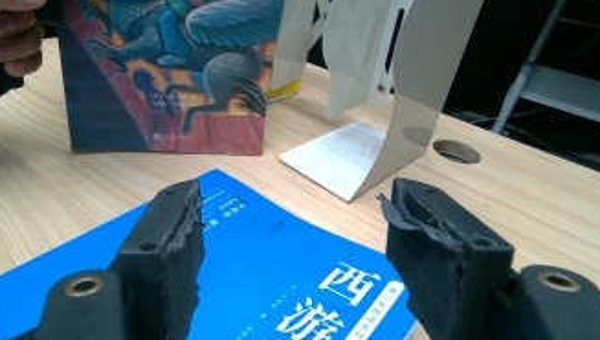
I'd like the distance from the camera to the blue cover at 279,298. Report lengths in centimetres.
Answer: About 19.7 centimetres.
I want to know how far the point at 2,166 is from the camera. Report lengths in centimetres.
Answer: About 30.2 centimetres.
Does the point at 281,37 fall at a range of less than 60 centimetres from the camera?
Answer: Yes.
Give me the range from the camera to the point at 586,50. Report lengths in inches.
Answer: About 67.9 inches.
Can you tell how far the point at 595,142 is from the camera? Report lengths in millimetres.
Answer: About 1904 millimetres.
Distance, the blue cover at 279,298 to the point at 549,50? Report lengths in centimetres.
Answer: About 198.4 centimetres.
